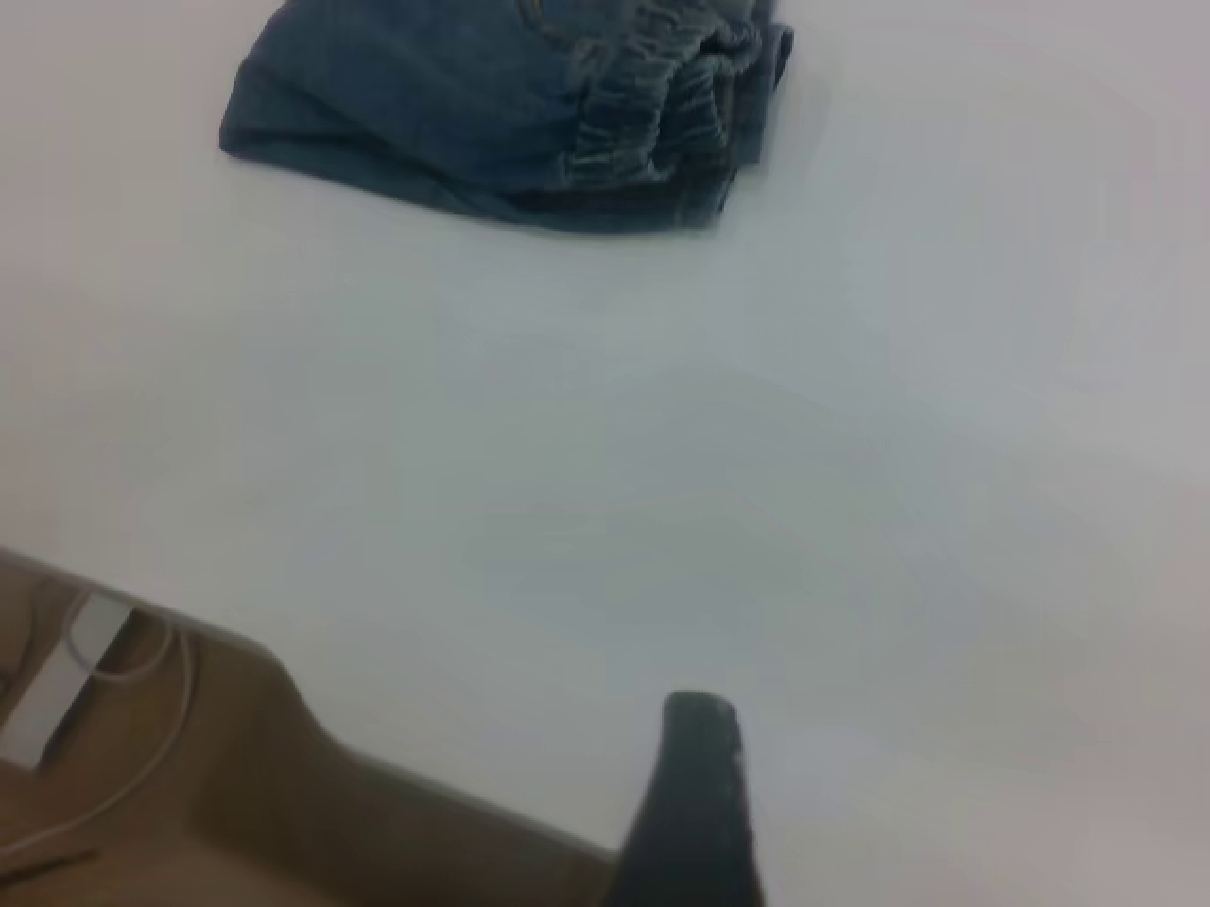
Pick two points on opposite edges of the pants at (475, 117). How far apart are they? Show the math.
Actual span ≈ 29.3 cm
Opposite edges: (224, 117), (766, 117)
Span in pixels = 766 - 224 = 542 px
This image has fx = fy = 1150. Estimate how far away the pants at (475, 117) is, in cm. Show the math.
Depth = focal length · actual span / span in pixels = 1150 · 29.3 / 542 = 62.2 cm
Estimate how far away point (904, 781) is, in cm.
44.0
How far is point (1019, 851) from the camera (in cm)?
42.4
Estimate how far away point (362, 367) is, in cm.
55.2
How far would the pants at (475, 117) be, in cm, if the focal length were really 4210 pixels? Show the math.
Depth = focal length · actual span / span in pixels = 4210 · 29.3 / 542 = 227.6 cm
